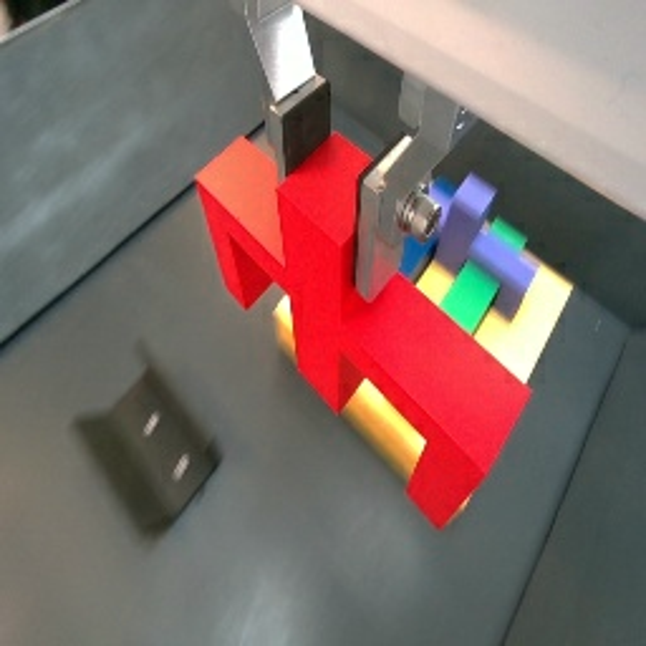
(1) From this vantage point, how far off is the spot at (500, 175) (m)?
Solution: Somewhere near 0.490 m.
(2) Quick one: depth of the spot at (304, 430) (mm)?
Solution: Estimated at 417 mm.
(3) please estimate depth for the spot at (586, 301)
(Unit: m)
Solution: Approximately 0.487 m.
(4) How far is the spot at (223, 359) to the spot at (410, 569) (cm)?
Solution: 25.4 cm or so.
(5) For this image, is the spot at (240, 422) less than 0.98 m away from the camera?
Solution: Yes.
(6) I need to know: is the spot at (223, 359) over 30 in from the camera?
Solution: No.
